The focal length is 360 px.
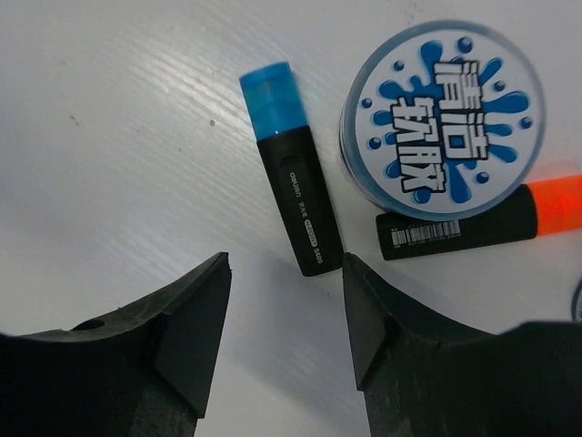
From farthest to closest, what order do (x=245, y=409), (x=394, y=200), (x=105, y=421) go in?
(x=245, y=409)
(x=394, y=200)
(x=105, y=421)

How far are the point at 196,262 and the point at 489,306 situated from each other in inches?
6.23

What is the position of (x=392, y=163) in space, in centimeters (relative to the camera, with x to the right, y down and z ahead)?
(3.0, -1.7, 11.6)

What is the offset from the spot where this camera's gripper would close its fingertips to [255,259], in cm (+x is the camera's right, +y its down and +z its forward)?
(-1.8, 0.5, 4.3)

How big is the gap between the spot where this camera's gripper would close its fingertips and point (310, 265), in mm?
34

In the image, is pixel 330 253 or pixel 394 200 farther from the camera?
pixel 330 253

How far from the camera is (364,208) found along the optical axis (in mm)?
186

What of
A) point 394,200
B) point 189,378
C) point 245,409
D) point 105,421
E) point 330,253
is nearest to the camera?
point 105,421

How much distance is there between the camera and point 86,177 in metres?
0.194

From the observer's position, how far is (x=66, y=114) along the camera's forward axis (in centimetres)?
19.1

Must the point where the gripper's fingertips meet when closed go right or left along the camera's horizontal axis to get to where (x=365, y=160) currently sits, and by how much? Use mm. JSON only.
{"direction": "right", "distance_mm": 27}

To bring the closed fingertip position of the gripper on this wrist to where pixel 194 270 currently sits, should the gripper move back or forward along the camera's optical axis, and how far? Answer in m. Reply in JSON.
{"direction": "back", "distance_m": 0.028}

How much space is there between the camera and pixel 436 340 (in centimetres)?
6.2

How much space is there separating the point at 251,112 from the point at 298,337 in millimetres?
121

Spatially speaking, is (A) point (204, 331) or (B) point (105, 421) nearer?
(B) point (105, 421)

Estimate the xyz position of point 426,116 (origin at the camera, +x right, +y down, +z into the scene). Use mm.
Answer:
(41, -32, 114)

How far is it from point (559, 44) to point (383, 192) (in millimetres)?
135

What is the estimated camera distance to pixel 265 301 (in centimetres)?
19.5

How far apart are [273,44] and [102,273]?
6.13 inches

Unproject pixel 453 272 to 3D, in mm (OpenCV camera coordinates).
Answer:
(81, 30, 186)

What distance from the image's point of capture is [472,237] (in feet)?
0.560

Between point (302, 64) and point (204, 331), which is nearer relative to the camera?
point (204, 331)

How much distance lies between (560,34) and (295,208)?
15.4cm

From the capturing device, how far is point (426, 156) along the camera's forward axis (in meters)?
0.115

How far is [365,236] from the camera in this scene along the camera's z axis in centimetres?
18.7

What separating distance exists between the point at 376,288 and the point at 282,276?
0.096m

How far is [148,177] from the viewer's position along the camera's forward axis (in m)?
0.192
